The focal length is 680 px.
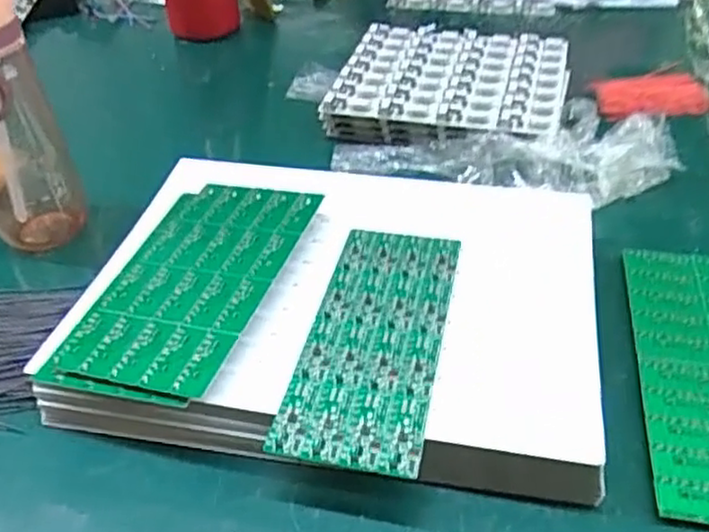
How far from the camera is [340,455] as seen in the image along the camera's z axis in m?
0.35

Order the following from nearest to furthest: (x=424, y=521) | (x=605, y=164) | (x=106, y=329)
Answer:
(x=424, y=521) < (x=106, y=329) < (x=605, y=164)

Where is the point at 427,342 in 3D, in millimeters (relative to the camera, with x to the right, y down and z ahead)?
(43, 45, 400)

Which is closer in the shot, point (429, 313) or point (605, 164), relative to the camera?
point (429, 313)

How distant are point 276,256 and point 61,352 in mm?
141

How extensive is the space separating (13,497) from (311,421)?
0.18 m

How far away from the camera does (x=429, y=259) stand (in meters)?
0.46

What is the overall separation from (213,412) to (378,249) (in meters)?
0.16

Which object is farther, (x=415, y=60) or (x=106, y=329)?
(x=415, y=60)

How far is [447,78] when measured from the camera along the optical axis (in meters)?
0.64

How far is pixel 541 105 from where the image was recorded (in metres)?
0.60

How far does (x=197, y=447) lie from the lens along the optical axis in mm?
398

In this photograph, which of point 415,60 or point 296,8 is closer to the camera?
point 415,60

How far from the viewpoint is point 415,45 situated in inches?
27.43

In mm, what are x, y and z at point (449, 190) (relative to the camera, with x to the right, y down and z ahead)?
(73, -58, 520)

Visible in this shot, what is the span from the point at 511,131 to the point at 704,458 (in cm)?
30.9

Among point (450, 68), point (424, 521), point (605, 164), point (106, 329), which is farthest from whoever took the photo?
point (450, 68)

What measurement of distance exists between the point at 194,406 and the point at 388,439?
11.2cm

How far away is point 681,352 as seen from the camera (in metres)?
0.42

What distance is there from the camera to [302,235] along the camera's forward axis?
48.1 centimetres

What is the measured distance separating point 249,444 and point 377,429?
0.266 ft

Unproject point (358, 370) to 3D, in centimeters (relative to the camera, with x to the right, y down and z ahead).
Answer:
(0.2, 6.0, 38.8)

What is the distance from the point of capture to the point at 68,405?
403 millimetres
